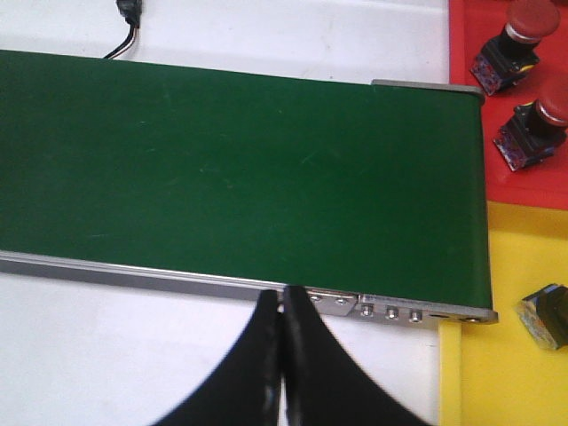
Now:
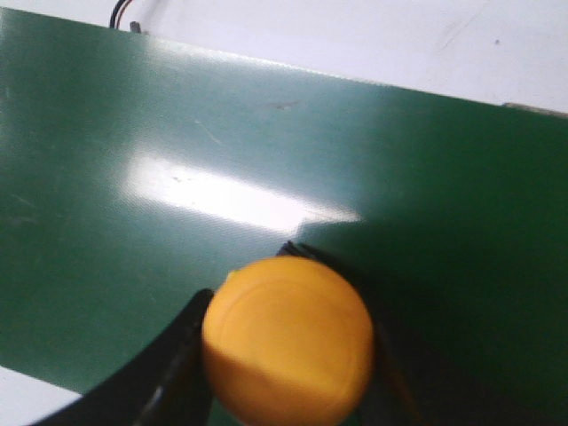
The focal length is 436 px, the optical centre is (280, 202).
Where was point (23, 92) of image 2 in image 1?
[41, 95]
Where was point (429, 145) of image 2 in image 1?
[287, 100]
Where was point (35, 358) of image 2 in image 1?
[49, 246]
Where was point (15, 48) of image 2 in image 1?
[35, 72]
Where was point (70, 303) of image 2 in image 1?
[75, 208]
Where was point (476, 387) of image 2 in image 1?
on the gripper
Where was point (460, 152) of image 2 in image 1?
[303, 102]
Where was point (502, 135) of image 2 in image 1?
[323, 92]
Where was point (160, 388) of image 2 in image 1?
on the gripper
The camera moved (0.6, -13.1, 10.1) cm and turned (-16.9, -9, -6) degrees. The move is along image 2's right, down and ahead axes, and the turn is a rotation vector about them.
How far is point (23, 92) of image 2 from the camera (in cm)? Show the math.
Match in image 1: (41, 95)
Lens distortion: small
With the camera's turn undone = (41, 95) rotated by (16.9, 9, 6) degrees = (119, -66)
Disparity in y = -66 − 92 = -158 px
Pixels from centre = -66 − 202 = -268 px
Depth = (focal length × move down − pixels from centre × move ahead) ÷ disparity = (436 × (-13.1) − (-268) × 10.1) ÷ (-158) = (-5711.6 − (-2706.8)) ÷ (-158) = -3004.8 ÷ (-158) = 19.0 cm
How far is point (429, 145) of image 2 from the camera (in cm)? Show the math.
Match in image 1: (287, 100)
Lens distortion: small
With the camera's turn undone = (287, 100) rotated by (16.9, 9, 6) degrees = (382, -48)
Disparity in y = -48 − 145 = -193 px
Pixels from centre = -48 − 202 = -250 px
Depth = (focal length × move down − pixels from centre × move ahead) ÷ disparity = (436 × (-13.1) − (-250) × 10.1) ÷ (-193) = (-5711.6 − (-2525)) ÷ (-193) = -3186.6 ÷ (-193) = 16.5 cm
